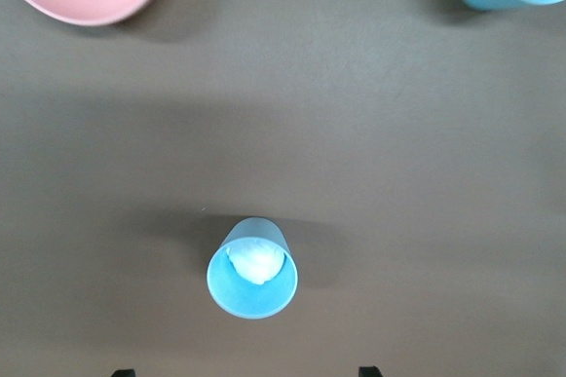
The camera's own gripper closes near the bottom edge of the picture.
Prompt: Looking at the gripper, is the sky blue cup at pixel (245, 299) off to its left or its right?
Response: left

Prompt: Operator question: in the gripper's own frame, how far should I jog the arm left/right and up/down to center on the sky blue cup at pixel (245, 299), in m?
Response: left: 0.015 and down: 0.023

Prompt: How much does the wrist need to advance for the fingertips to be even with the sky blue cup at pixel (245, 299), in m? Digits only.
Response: 0.190

